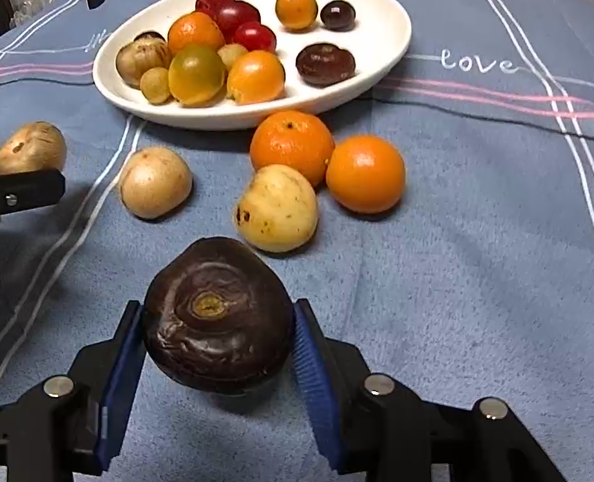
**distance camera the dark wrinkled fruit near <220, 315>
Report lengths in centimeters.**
10.4

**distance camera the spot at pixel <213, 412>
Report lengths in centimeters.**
14.2

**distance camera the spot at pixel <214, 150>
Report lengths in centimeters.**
23.2

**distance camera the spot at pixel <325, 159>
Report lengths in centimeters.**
19.5

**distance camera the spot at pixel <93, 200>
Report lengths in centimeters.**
21.5

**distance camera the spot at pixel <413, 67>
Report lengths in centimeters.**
27.2

